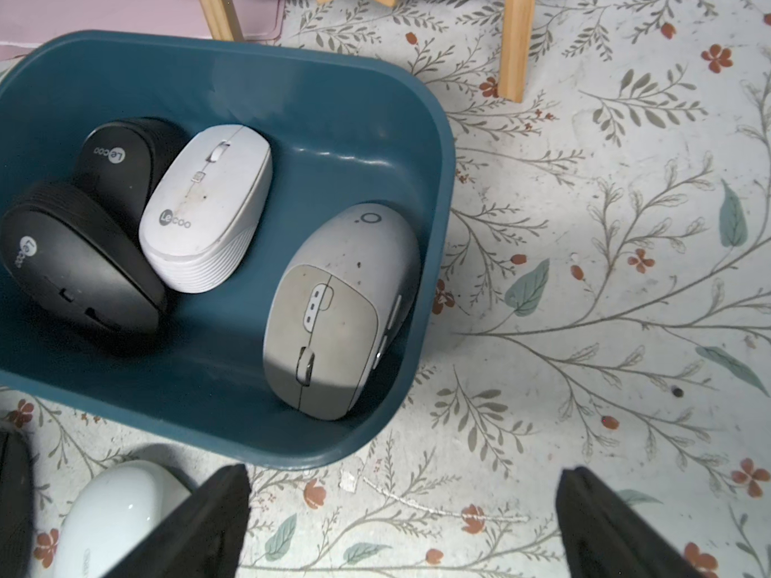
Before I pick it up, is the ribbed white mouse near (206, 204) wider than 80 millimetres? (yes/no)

No.

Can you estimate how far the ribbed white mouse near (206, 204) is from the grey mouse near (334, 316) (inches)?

They're about 3.9 inches apart.

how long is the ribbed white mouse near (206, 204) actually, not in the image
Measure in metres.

Maybe 0.096 metres.

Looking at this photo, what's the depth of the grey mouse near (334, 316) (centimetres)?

I'd say 17.1 centimetres.

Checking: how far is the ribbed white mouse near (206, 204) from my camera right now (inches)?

Around 8.1 inches.

